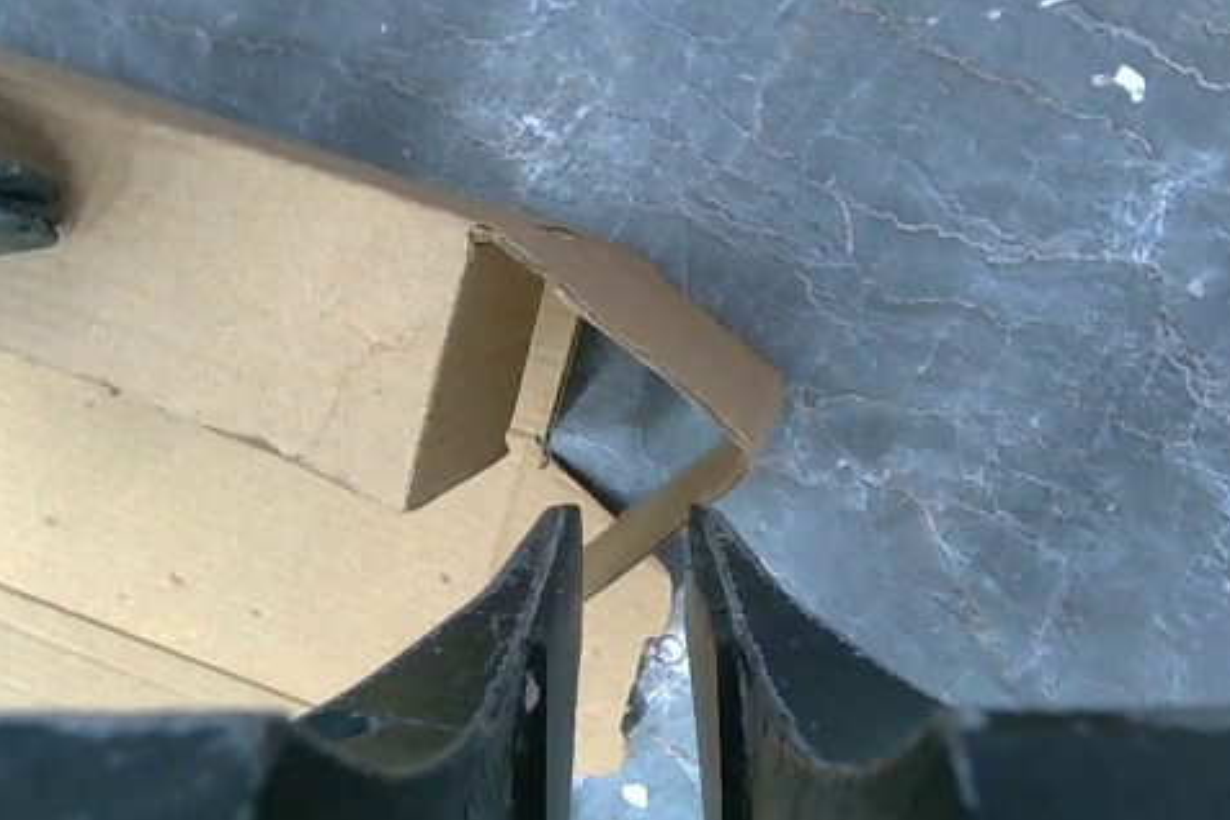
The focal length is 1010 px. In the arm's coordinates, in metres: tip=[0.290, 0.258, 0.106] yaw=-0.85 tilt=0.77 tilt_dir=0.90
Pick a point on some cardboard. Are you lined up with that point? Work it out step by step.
Cardboard: at (233, 395)
Going straight down, the gripper lands at: (700, 437)
Offset right in the image ≈ -0.068 m
Offset up in the image ≈ 0.020 m
Image right, in the arm's axes = (cos(yaw), sin(yaw)) = (cos(-0.85), sin(-0.85)) = (0.660, -0.751)
Image up, in the arm's axes = (-sin(yaw), cos(yaw)) = (0.751, 0.660)
Move = offset right · image right + offset up · image up = -0.068 · (0.660, -0.751) + 0.020 · (0.751, 0.660) = (-0.030, 0.064) m
Target = tip + move = (0.290, 0.258) + (-0.030, 0.064) = (0.260, 0.322) m
Length of the move = √((-0.030)² + 0.064²) = 0.071 m
Lined up (within 0.02 m)? 0.071 ≥ 0.02, so no
